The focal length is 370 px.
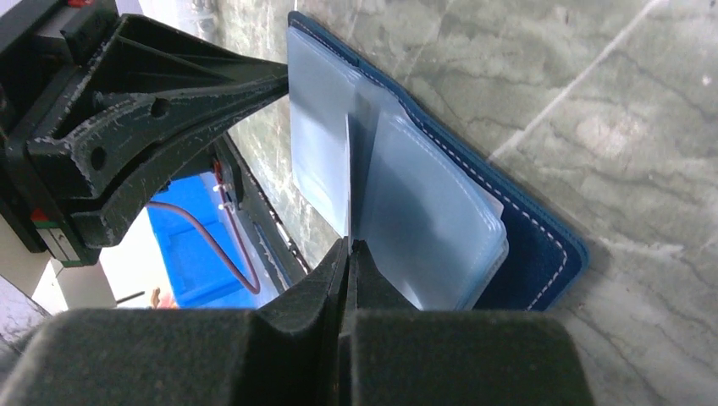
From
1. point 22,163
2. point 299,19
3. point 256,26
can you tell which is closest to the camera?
point 22,163

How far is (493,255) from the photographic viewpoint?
4.09 inches

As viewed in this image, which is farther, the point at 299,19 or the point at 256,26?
the point at 256,26

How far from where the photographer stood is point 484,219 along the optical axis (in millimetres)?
102

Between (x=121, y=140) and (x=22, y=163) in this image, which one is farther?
(x=121, y=140)

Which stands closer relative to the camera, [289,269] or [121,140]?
[121,140]

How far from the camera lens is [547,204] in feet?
0.303

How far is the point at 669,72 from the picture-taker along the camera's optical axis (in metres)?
0.064

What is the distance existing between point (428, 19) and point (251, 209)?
0.356 m

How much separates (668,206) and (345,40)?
0.123 meters

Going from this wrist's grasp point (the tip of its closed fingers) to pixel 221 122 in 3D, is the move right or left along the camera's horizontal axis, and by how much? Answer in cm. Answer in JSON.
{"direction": "left", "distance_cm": 6.2}

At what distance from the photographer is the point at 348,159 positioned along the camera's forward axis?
0.492 ft

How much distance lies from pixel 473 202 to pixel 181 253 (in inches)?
24.55

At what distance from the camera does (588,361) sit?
96 mm

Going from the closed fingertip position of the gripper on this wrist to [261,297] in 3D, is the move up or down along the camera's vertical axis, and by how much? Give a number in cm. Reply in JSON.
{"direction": "down", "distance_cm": 12.6}

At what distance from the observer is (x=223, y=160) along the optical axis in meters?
0.432

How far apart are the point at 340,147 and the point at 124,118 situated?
3.16 inches

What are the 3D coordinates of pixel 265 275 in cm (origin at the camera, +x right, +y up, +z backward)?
(-12.6, -9.3, -46.1)

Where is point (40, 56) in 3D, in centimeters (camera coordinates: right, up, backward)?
(-11.7, 5.2, -13.1)

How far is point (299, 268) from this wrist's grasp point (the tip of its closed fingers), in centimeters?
18.4

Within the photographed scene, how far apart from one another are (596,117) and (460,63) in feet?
0.132

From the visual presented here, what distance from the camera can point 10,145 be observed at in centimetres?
10.3

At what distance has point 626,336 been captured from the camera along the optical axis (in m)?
0.085

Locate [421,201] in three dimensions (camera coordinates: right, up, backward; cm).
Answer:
(1.9, 0.0, -12.4)

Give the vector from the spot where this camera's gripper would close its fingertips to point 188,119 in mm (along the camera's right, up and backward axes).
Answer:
(-69, 53, -6)

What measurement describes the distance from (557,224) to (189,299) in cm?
59.4

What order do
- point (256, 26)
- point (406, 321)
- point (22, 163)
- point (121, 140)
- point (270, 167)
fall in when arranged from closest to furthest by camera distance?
1. point (406, 321)
2. point (22, 163)
3. point (121, 140)
4. point (256, 26)
5. point (270, 167)
